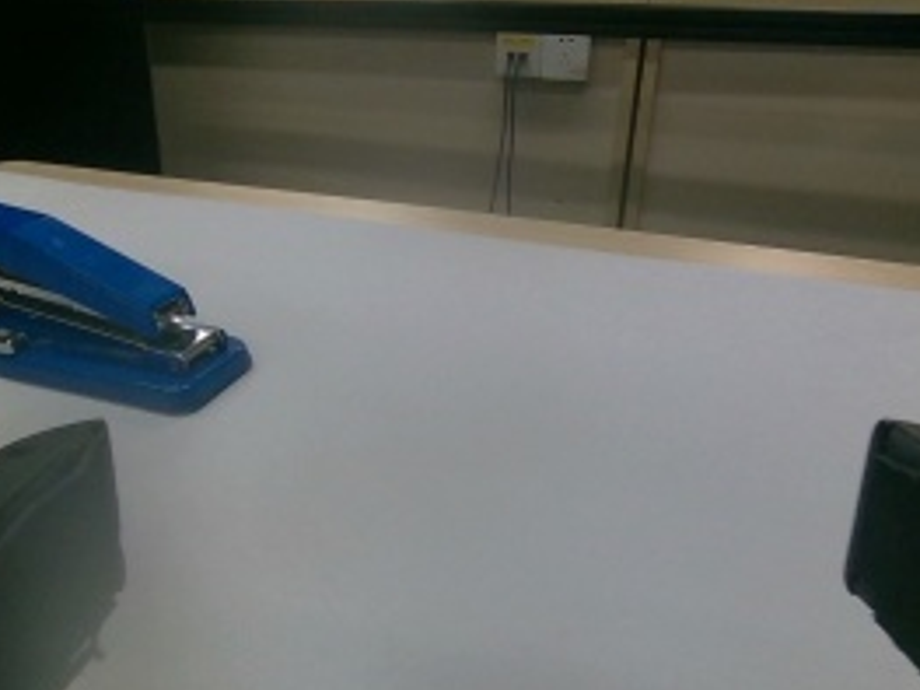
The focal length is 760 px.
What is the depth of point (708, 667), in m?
0.185
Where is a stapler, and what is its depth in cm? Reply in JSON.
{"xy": [82, 323], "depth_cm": 30.6}
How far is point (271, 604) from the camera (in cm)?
20.6
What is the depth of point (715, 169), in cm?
141.7
